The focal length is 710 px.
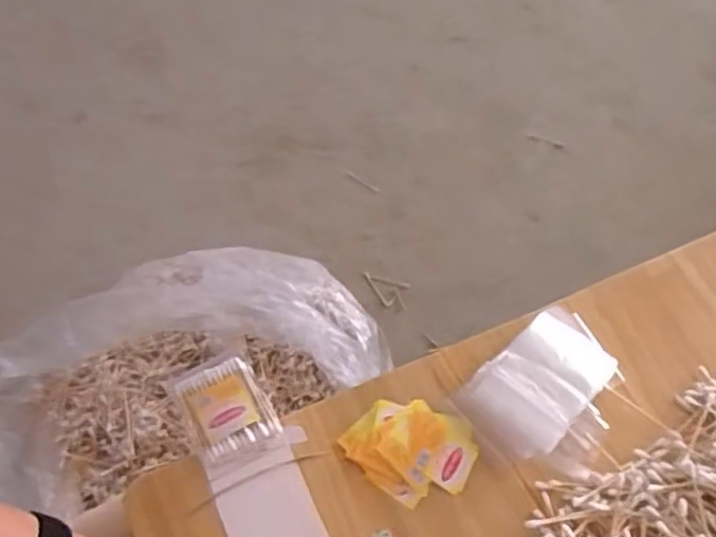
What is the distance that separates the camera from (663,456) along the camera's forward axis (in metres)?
0.511

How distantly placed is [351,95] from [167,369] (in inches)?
27.95

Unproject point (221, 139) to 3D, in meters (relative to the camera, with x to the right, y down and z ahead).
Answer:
(-0.262, -0.248, 1.364)

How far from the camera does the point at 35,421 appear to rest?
896mm

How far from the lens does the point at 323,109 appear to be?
4.600ft

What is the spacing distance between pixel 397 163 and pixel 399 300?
371 millimetres

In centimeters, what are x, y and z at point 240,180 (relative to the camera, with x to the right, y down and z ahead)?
(-21.4, -16.1, 129.7)

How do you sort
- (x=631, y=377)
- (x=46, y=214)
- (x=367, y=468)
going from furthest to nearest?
(x=46, y=214) → (x=631, y=377) → (x=367, y=468)

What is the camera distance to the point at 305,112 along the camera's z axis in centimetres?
140.0

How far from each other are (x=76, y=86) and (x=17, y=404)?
743 mm

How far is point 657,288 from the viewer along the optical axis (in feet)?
1.969

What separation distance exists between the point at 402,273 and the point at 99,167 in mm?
596

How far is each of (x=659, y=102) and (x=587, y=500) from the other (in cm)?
118.1

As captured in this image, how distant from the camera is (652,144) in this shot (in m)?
1.437

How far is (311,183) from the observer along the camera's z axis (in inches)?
50.43

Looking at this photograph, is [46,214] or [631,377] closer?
[631,377]

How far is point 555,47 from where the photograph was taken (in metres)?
1.477

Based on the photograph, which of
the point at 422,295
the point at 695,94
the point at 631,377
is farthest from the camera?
the point at 695,94

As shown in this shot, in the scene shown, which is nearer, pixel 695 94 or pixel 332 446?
pixel 332 446

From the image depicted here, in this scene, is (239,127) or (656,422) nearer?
(656,422)

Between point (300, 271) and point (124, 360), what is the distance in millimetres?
278

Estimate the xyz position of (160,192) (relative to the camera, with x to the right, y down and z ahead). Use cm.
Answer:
(-35.7, -13.7, 128.6)

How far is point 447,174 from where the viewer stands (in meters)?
1.400
